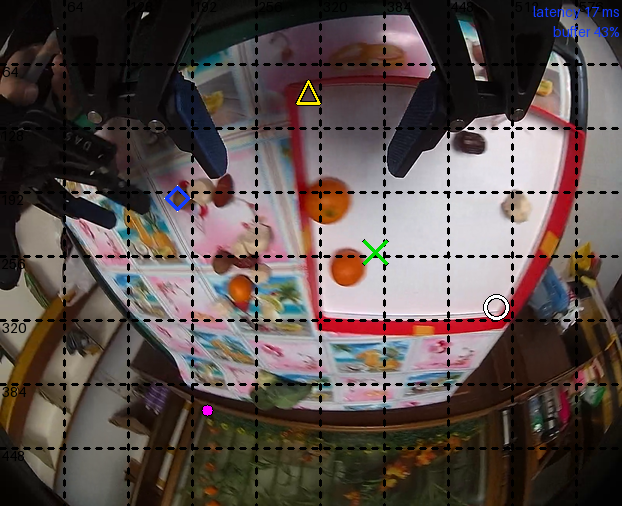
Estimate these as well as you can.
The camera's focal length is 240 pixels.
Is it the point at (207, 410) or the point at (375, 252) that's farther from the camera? The point at (207, 410), by depth.
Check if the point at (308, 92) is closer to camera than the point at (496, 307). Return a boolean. True
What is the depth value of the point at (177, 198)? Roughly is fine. Maybe 21 cm.
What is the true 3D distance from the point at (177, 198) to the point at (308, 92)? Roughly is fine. The distance is about 16 cm.
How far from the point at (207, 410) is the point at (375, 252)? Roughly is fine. Close to 156 cm.
